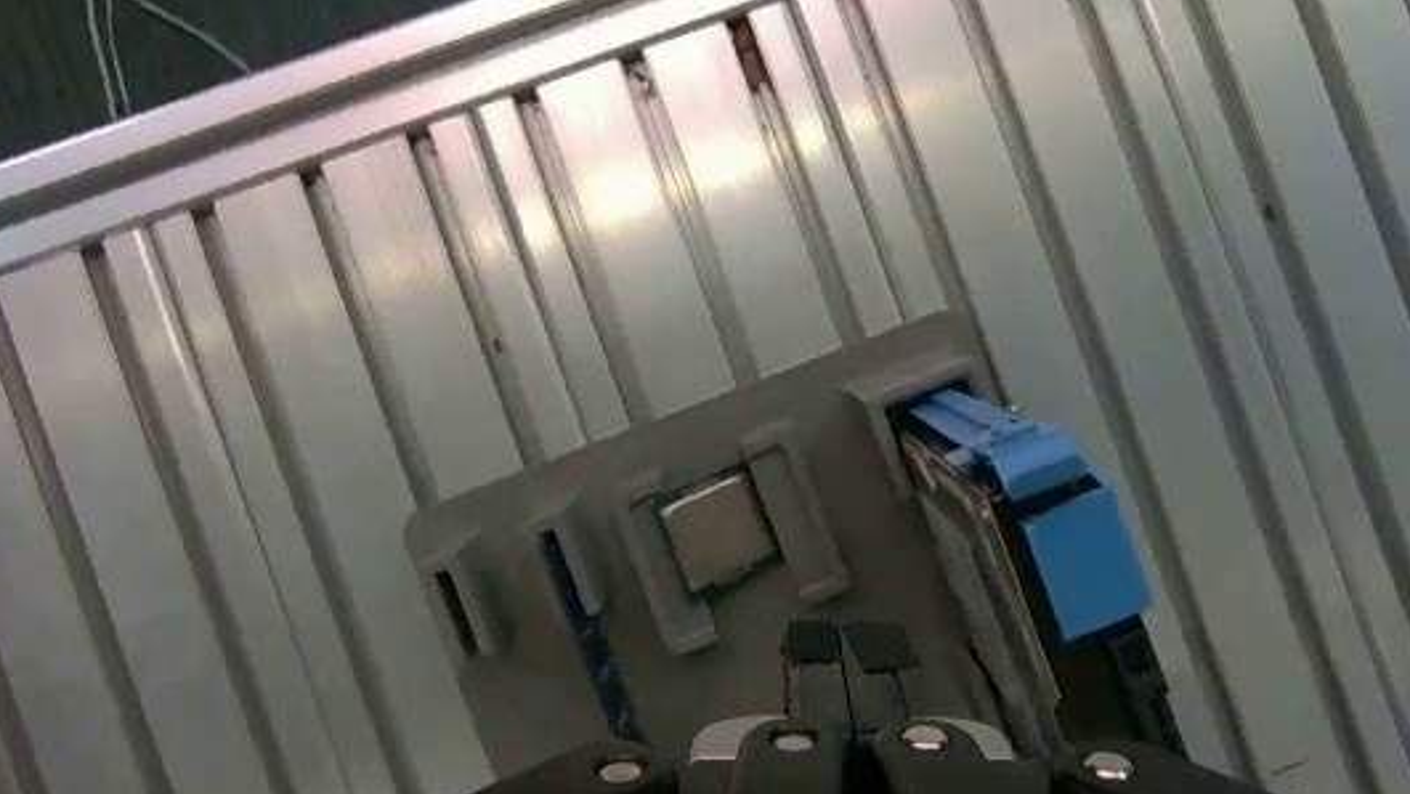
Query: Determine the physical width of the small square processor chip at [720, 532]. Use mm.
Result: 33mm.
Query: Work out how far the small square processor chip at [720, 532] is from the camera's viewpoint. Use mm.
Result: 352mm.
